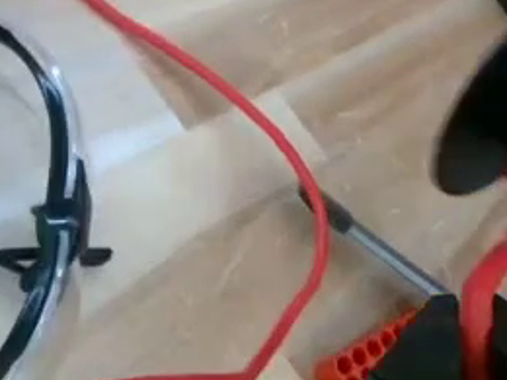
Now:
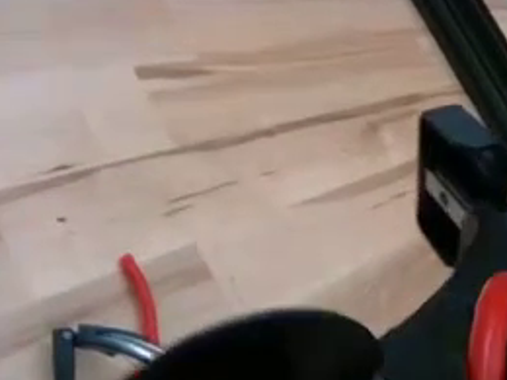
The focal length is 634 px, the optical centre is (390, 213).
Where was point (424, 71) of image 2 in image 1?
out of view
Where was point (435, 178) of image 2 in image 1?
out of view
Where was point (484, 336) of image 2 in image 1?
on the gripper
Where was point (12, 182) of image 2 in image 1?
out of view
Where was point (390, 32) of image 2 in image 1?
out of view
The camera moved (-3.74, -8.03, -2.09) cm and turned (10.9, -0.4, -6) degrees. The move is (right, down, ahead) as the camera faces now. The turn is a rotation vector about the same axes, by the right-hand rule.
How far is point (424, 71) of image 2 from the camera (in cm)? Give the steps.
Same point in image 1: out of view, so can't triangulate
Depth by eye ≈ 47.1 cm
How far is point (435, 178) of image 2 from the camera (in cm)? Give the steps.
Same point in image 1: out of view, so can't triangulate
Depth by eye ≈ 24.3 cm
